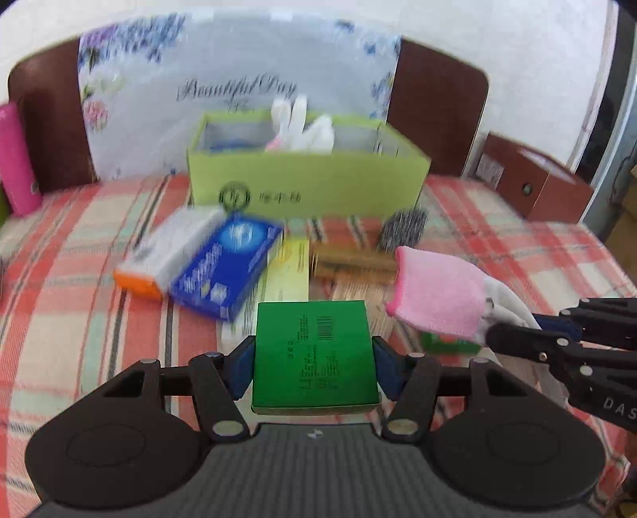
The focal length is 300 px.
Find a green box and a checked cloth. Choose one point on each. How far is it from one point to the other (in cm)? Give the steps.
Green box: at (315, 355), depth ≈ 13.1 cm
Checked cloth: at (80, 319), depth ≈ 20.7 cm
Difference in the image plane ≈ 21.6 cm
Depth difference = 20.7 - 13.1 = 7.6 cm
Straight-line distance = √(difference in the image plane² + depth difference²) = √(21.6² + 7.6²) = 22.9 cm
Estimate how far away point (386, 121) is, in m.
0.439
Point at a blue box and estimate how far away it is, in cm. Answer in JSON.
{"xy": [227, 267], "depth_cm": 23.1}
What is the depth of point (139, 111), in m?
0.327
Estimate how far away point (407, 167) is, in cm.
32.1
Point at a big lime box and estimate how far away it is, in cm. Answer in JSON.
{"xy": [307, 189], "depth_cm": 32.0}
